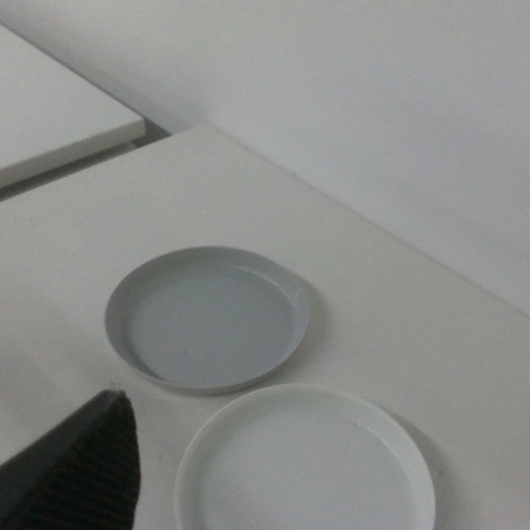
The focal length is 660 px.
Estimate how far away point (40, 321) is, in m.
0.608
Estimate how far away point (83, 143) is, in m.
0.842
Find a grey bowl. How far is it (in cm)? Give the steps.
Location: (208, 318)
Edge pixels: (105, 320), (312, 320)
Size in pixels = 312 − 105 = 207 px
Real size ≈ 18.8 cm
Distance = focal length × real size / size in pixels = 660 × 18.8 / 207 = 59.9 cm
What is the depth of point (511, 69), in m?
0.555
